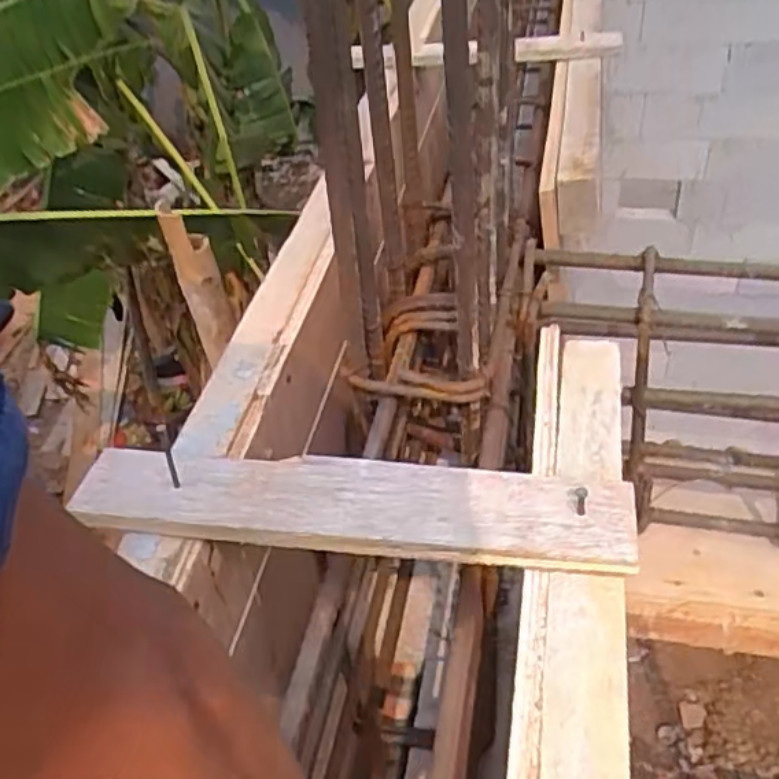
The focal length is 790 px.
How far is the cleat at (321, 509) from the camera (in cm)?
41.2
